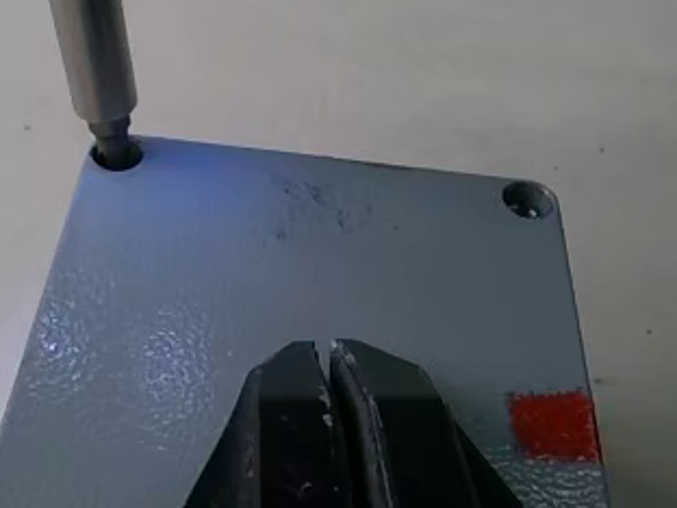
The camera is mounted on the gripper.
In this image, the depth of pixel [515, 218] is roughly 13 centimetres.
Of the two, pixel [315, 14] and pixel [654, 229], the farther is pixel [315, 14].
Pixel [417, 153] appears at a camera distance of 22 centimetres.
The distance from the camera to pixel [350, 311] is 12 centimetres.
